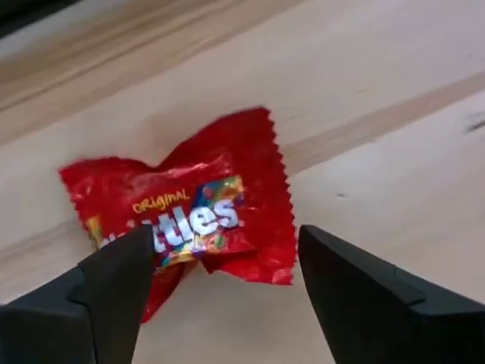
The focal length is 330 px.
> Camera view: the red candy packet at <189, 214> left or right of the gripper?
Left, no doubt.
